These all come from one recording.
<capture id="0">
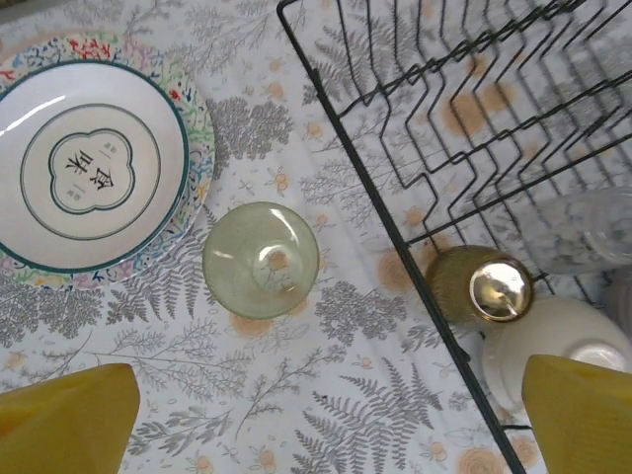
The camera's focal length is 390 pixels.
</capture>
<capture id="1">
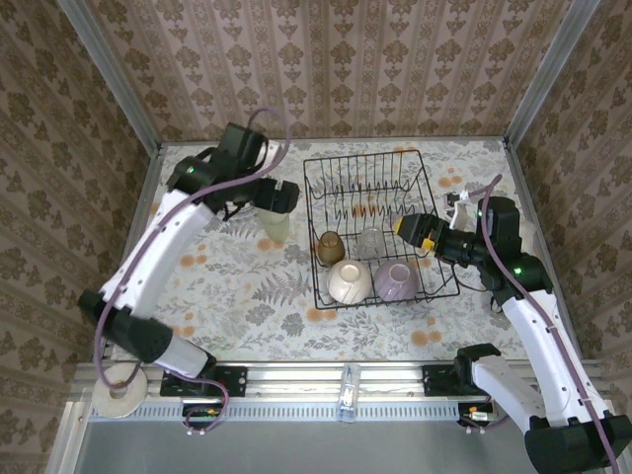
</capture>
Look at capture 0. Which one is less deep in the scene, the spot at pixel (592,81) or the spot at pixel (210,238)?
The spot at pixel (210,238).
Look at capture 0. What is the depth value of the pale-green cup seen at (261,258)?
10.1 in.
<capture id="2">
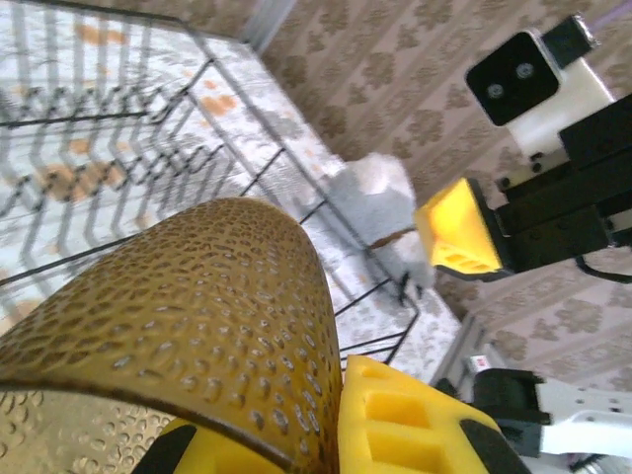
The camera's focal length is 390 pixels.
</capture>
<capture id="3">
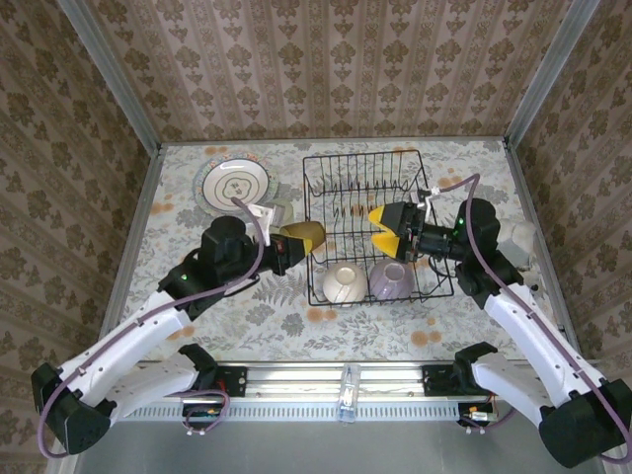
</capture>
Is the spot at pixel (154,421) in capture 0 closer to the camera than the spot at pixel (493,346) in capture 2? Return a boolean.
True
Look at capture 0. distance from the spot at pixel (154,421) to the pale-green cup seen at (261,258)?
8.5 in.
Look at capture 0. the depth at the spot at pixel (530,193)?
15.0 in.
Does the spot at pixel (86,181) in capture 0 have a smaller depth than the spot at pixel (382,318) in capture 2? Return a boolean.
True
